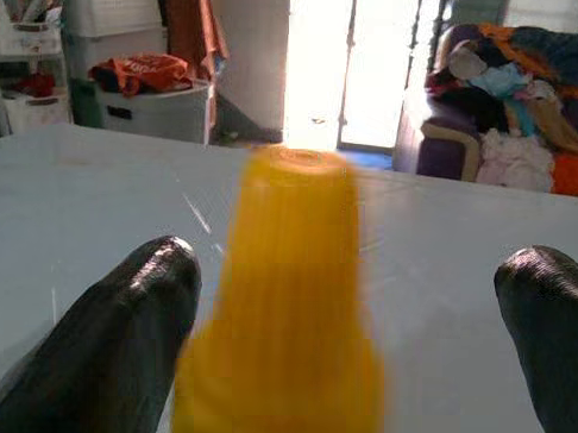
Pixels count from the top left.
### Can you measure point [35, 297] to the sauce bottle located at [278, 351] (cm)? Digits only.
26.8

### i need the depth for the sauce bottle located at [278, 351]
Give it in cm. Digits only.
8.1

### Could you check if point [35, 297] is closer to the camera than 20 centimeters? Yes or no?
no

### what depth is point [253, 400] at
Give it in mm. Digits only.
79

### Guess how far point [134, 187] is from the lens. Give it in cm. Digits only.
45.7

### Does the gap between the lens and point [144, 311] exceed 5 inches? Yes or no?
no

